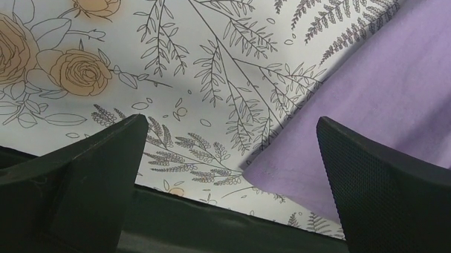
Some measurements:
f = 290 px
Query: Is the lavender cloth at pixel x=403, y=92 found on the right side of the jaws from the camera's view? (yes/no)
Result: yes
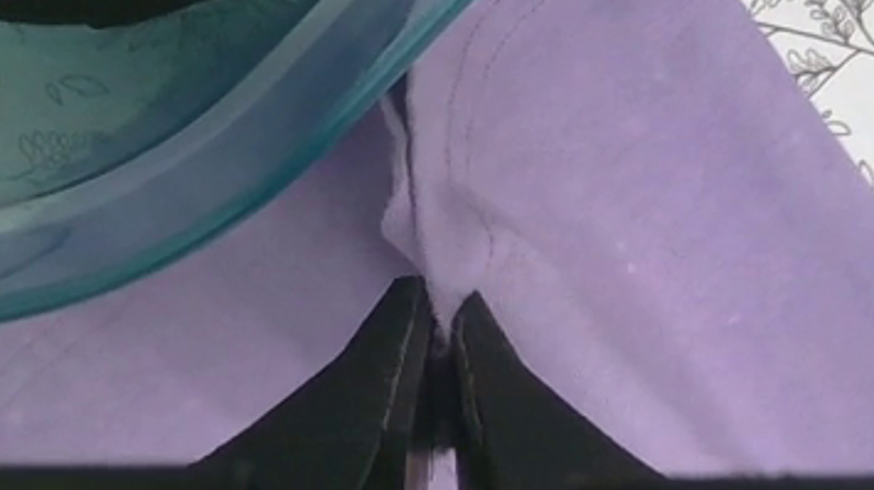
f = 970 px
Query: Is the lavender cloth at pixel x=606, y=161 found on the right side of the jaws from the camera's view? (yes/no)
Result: yes
